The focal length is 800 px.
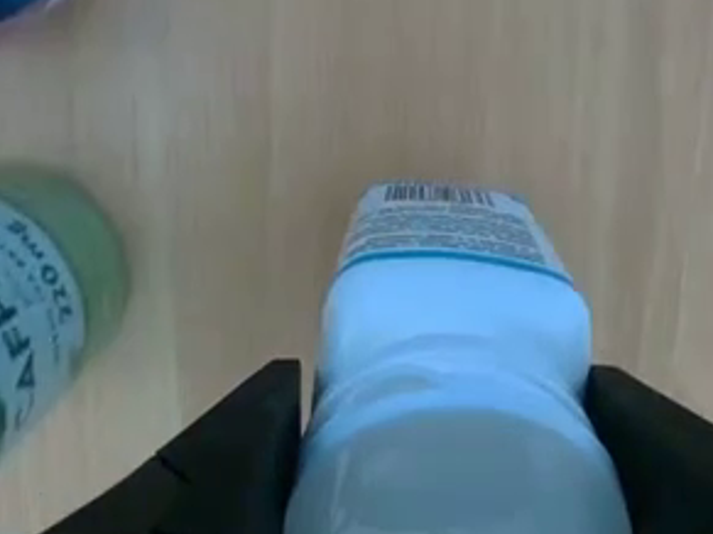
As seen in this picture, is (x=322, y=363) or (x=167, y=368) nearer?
(x=322, y=363)

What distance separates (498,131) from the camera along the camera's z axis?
6.46 inches

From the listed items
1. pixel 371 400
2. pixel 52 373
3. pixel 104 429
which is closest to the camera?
pixel 371 400

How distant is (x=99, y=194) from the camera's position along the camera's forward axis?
0.171 m

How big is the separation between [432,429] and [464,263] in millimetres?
26

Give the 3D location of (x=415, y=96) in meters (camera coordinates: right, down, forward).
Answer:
(0.012, -0.035, 0.163)

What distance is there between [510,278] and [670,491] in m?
0.034

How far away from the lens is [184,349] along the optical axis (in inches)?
7.06

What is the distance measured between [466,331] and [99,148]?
0.336 ft

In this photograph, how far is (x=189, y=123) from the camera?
166 mm

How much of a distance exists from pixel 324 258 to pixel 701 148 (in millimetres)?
107

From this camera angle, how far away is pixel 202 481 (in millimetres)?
71

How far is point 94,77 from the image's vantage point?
165mm

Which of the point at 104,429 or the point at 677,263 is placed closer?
the point at 104,429

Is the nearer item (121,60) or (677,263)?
(121,60)

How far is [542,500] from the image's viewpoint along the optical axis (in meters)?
0.086

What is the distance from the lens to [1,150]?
0.554ft

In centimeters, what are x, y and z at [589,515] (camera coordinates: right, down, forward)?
(2.5, 2.7, 8.6)

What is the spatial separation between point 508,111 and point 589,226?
3.0 cm

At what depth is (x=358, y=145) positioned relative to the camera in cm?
16.6

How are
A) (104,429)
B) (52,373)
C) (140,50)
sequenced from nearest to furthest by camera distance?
(52,373)
(140,50)
(104,429)

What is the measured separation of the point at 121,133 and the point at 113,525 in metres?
0.119

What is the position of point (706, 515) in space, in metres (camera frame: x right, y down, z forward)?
(0.033, 0.023, 0.072)
